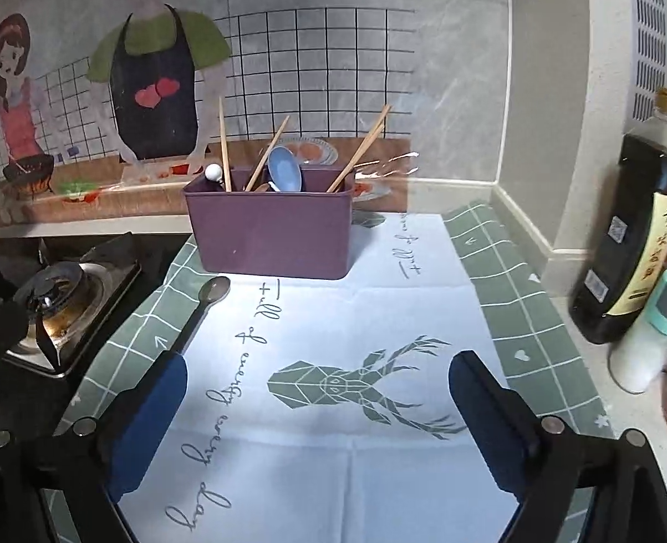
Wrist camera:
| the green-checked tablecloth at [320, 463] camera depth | 212 mm |
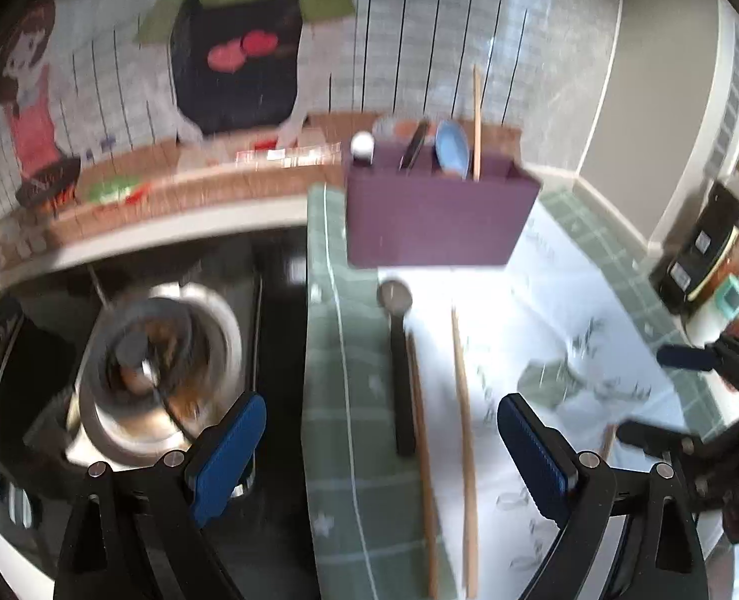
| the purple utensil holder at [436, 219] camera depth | 264 mm |
